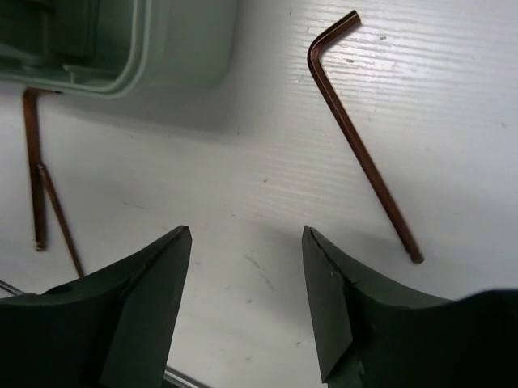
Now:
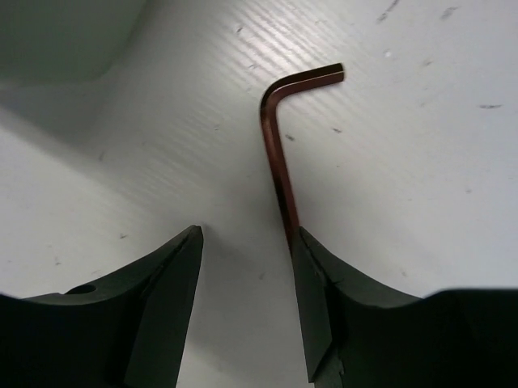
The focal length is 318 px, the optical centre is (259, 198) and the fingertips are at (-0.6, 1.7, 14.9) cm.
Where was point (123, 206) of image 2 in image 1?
[260, 159]
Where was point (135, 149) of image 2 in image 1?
[256, 117]
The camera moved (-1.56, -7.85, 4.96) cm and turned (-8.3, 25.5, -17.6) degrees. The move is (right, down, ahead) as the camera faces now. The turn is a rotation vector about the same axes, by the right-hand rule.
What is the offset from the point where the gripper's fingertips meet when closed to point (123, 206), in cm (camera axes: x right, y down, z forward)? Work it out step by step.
Same point in image 1: (260, 159)
Lens distortion: small
Corrected for the turn = (260, 159) rotated by (8.3, -25.5, 17.6) degrees = (130, 84)
Shift in y = 84 − 206 = -122 px
Pixels from centre = 84 − 198 = -114 px
Depth = (focal length × move down − pixels from centre × move ahead) / shift = (318 × (-7.85) − (-114) × 4.96) / (-122) = (-2496.3 − (-565.44)) / (-122) = -1930.86 / (-122) = 15.8 cm
Right of the camera = (x − centre x) × depth / focal length = (123 − 259) × 15.8 / 318 = -6.8 cm
Down from the camera = (y − centre y) × depth / focal length = (206 − 198) × 15.8 / 318 = 0.4 cm
Offset = (right, down, depth) − fingertips = (-6.8, 0.4, 15.8) − (-0.6, 1.7, 14.9) = (-6.2, -1.3, 0.9) cm
Between the fingers? no
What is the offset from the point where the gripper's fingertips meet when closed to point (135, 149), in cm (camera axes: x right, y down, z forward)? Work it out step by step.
Same point in image 1: (256, 117)
Lens distortion: small
Corrected for the turn = (256, 117) rotated by (8.3, -25.5, 17.6) degrees = (140, 35)
Shift in y = 35 − 149 = -114 px
Pixels from centre = 35 − 198 = -163 px
Depth = (focal length × move down − pixels from centre × move ahead) / shift = (318 × (-7.85) − (-163) × 4.96) / (-114) = (-2496.3 − (-808.48)) / (-114) = -1687.82 / (-114) = 14.8 cm
Right of the camera = (x − centre x) × depth / focal length = (135 − 259) × 14.8 / 318 = -5.8 cm
Down from the camera = (y − centre y) × depth / focal length = (149 − 198) × 14.8 / 318 = -2.3 cm
Offset = (right, down, depth) − fingertips = (-5.8, -2.3, 14.8) − (-0.6, 1.7, 14.9) = (-5.2, -4.0, -0.1) cm
Between the fingers? no
